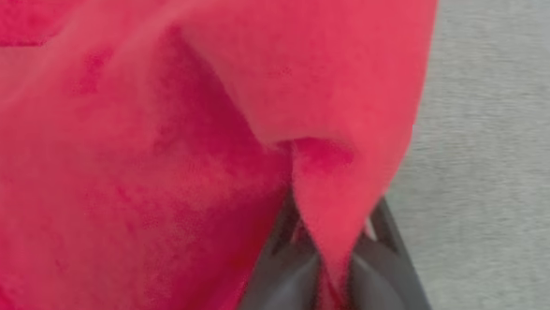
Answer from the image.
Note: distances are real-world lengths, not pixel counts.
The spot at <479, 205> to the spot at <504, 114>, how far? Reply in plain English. About 51 millimetres.
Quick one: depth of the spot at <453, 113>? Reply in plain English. The spot at <453, 113> sits about 220 millimetres away.
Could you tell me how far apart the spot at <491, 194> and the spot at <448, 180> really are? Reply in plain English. Estimated: 22 millimetres.
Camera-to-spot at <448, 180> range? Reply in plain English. 211 millimetres.
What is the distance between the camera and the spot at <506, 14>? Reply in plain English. Looks like 240 millimetres.
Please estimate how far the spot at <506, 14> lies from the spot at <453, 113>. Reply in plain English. Approximately 74 millimetres.
